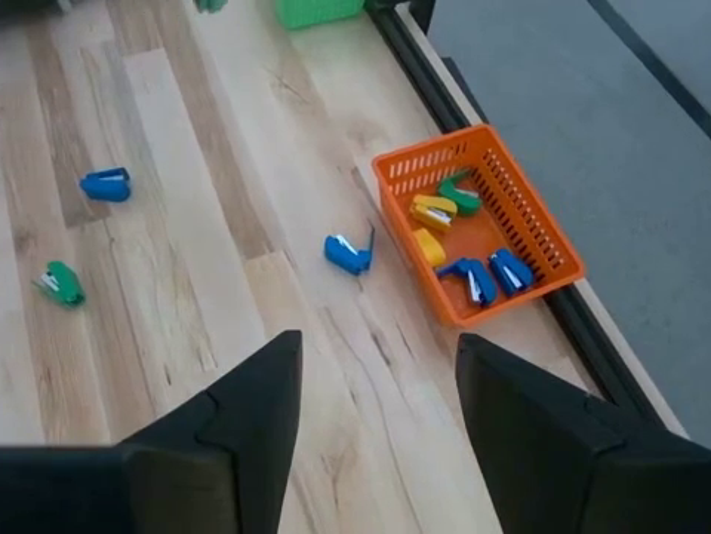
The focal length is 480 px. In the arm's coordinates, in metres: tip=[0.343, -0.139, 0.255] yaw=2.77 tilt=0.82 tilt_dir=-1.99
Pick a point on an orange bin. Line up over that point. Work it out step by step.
Orange bin: at (514, 223)
Spot straight below the gripper: (331, 456)
Error right in the image ≈ 0.153 m
Error up in the image ≈ 0.185 m
Image right, in the arm's axes = (cos(yaw), sin(yaw)) = (cos(2.77), sin(2.77)) = (-0.932, 0.363)
Image up, in the arm's axes = (-sin(yaw), cos(yaw)) = (-0.363, -0.932)
Move = error right × image right + error up × image up = 0.153 × (-0.932, 0.363) + 0.185 × (-0.363, -0.932) = (-0.210, -0.117) m
Target = tip + move = (0.343, -0.139) + (-0.210, -0.117) = (0.133, -0.256) m
Length of the move = √((-0.210)² + (-0.117)²) = 0.240 m
Lined up to begin with (within 0.02 m)? 0.240 ≥ 0.02, so no
